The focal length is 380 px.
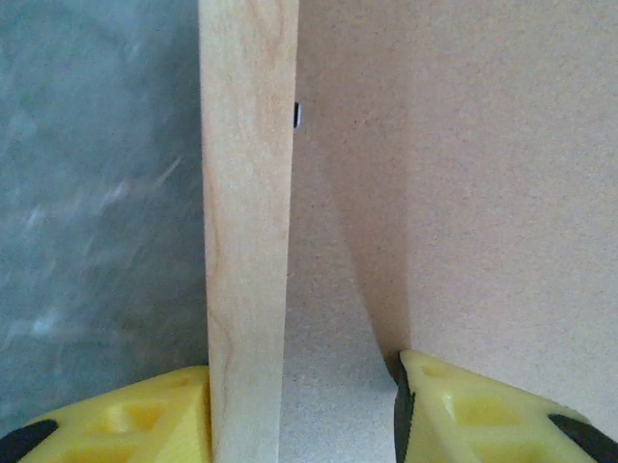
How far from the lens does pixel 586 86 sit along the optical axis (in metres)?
0.090

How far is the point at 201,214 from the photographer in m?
0.079

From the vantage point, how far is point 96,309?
8.1 cm

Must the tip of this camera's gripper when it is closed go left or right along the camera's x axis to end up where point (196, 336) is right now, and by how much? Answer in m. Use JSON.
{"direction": "left", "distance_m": 0.027}

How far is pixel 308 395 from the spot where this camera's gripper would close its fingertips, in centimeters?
1.2

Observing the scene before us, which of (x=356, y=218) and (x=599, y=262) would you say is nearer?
(x=356, y=218)

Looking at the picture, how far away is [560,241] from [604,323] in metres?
0.040

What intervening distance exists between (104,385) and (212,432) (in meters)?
0.032

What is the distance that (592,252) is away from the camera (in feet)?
0.356

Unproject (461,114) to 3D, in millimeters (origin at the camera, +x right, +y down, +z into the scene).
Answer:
(35, -27, 85)

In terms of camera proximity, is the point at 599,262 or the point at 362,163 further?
the point at 599,262

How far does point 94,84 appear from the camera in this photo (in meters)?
0.068

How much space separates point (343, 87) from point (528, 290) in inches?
3.10

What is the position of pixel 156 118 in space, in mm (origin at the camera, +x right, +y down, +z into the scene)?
(-28, -22, 72)

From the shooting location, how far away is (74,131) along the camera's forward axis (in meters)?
0.069

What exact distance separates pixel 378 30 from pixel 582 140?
0.201ft

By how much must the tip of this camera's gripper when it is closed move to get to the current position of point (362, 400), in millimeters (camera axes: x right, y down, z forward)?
(15, 12, 12)

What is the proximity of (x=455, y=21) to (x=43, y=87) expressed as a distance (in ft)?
0.263

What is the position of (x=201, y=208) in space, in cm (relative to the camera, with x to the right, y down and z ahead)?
(-2.1, -0.5, 7.9)

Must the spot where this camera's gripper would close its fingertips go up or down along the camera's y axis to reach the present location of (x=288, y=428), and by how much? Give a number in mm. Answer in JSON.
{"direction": "down", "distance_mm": 19}

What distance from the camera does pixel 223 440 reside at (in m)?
0.076

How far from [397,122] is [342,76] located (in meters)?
0.016

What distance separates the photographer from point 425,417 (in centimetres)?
6.2

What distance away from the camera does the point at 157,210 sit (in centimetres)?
7.8

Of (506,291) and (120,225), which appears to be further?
(506,291)
